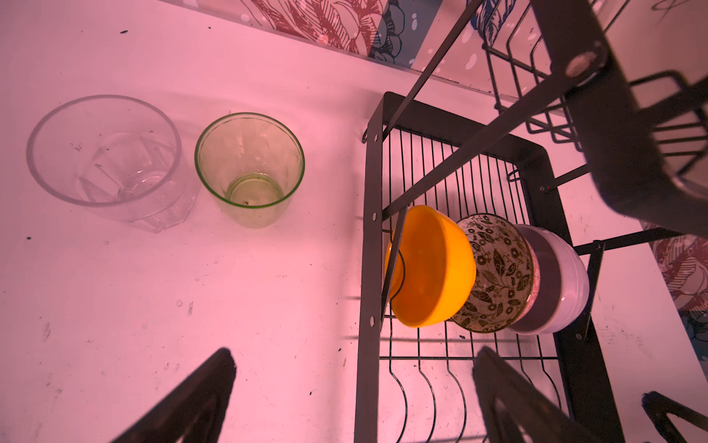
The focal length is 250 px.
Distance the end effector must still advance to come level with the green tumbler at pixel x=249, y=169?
about 0.218 m
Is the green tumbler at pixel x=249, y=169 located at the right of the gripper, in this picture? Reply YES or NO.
NO
